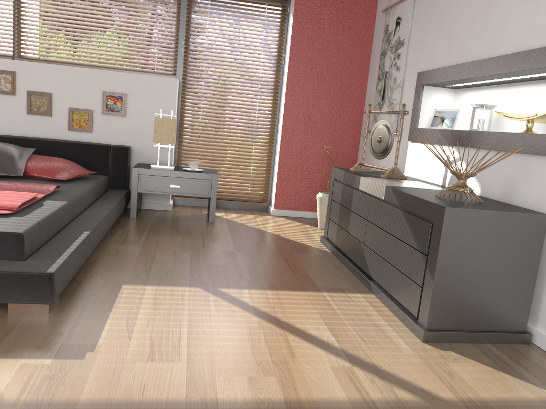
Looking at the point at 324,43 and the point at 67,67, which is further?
the point at 324,43

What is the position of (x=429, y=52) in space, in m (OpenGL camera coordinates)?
(1.13, 1.09, -3.41)

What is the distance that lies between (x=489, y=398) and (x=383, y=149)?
6.30 feet

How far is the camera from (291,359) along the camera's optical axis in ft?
5.93

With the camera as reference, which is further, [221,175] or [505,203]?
[221,175]

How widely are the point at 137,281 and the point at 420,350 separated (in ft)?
4.68

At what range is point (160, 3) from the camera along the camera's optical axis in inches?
173

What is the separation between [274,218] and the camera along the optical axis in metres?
4.55

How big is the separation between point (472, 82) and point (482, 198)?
1036mm

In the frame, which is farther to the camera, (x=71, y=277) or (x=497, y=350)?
(x=71, y=277)

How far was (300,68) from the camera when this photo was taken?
4.47m

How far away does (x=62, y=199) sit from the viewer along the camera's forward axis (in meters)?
2.85

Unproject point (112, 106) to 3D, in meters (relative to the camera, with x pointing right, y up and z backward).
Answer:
(-1.41, 0.86, -4.16)

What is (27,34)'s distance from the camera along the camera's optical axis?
4.26 metres

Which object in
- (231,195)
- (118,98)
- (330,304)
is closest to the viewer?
(330,304)

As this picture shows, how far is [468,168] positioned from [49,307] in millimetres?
2366

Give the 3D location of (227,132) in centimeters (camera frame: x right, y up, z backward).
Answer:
(-44, 71, -464)

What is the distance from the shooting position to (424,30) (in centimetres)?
351

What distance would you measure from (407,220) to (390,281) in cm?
36

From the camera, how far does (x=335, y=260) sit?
3273 millimetres

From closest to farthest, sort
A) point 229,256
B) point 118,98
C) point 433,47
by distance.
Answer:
point 229,256, point 433,47, point 118,98

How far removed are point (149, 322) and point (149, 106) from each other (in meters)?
2.67

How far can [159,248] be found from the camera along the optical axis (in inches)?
123
